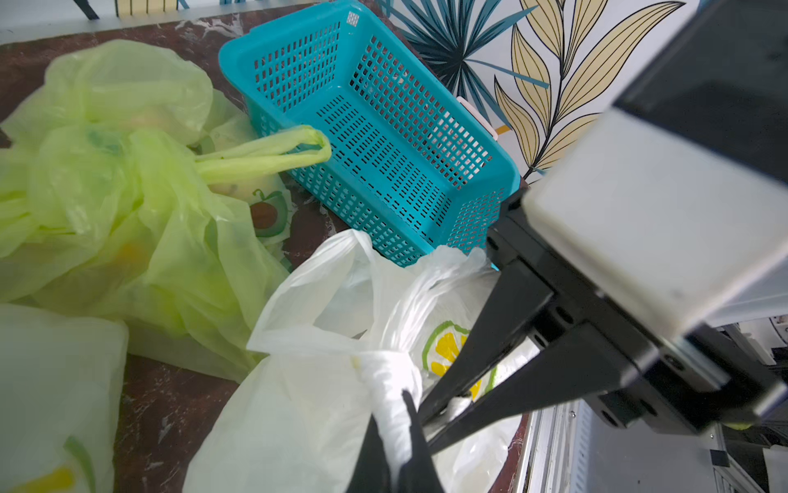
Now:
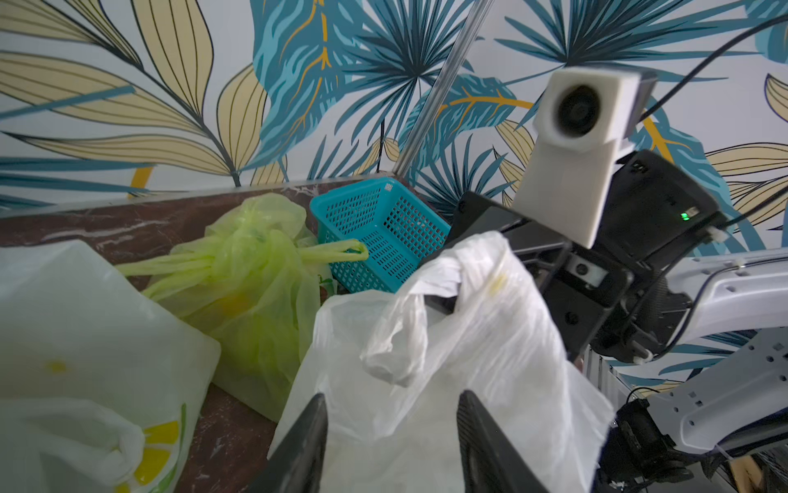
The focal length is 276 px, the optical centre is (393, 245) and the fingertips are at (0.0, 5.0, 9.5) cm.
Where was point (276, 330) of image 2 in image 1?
[197, 296]
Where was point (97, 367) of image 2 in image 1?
out of view
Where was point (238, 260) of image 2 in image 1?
[80, 199]
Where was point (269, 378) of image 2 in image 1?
[210, 345]
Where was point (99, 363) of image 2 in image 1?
out of view
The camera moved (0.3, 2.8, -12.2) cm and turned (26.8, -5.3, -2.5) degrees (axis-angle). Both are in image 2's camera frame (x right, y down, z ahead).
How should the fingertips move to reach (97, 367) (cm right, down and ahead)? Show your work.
Match in image 1: out of view, so can't triangulate
Depth: about 20.2 cm
Right of the camera: about -21.7 cm
Down from the camera: about 8.4 cm
From the fingertips = (right, down, depth) - fingertips = (-21.7, 8.4, 20.2) - (0.0, 5.0, 9.5) = (-21.7, 3.4, 10.7) cm
Is that point where the fingertips would close? no
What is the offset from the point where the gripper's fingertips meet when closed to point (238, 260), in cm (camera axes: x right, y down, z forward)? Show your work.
Match in image 1: (80, 199)
Lens distortion: small
Without the rotation = (80, 199) rotated by (-26.8, 5.3, 2.5) degrees = (126, 317)
Shift in x = 126 - 238 = -112 px
Pixels from centre = 126 - 393 = -267 px
Depth = (focal length * move right - pixels from centre * move ahead) / shift = (276 * 0.3 - (-267) * (-12.2)) / (-112) = (82.8 - 3257.4) / (-112) = -3174.6 / (-112) = 28.3 cm
Right of the camera: about -15.8 cm
Down from the camera: about 1.4 cm
From the fingertips = (right, down, depth) - fingertips = (-15.8, 1.4, 28.3) - (0.0, 5.0, 9.5) = (-15.8, -3.6, 18.8) cm
Is that point where the fingertips would close? no
